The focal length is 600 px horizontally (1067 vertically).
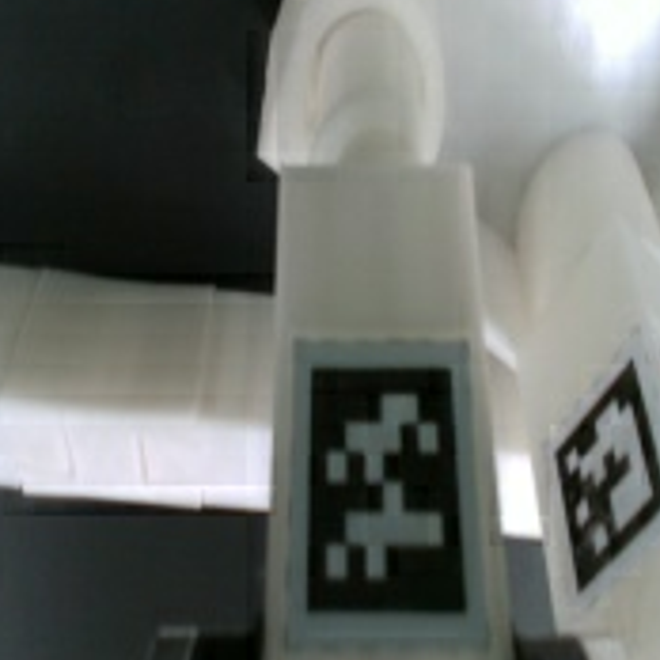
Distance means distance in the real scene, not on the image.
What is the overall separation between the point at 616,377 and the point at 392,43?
0.061 metres

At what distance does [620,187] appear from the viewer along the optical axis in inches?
5.56

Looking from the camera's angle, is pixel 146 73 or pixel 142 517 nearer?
pixel 146 73

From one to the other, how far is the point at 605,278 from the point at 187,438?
104mm

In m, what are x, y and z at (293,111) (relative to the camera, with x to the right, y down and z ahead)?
(-0.007, -0.025, 0.121)

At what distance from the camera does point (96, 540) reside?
230mm

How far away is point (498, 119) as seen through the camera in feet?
0.498

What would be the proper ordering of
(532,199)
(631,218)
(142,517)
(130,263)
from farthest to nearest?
(142,517) > (130,263) > (532,199) > (631,218)

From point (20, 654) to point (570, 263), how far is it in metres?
0.242

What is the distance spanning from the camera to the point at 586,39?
0.470 ft

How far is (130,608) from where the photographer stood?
0.808 ft

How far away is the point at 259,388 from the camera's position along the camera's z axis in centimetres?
16.2

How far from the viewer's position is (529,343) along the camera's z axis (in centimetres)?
14.6

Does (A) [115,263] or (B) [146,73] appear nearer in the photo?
(B) [146,73]

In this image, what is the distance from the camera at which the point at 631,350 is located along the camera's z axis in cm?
11.9

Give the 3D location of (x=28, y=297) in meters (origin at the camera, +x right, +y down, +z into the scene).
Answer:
(-0.085, -0.005, 0.172)

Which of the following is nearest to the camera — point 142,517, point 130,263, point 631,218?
point 631,218

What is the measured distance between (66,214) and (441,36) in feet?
0.349

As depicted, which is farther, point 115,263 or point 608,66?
point 115,263

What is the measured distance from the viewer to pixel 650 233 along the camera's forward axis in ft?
0.450

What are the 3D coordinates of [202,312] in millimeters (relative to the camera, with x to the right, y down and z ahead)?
(-37, -3, 173)
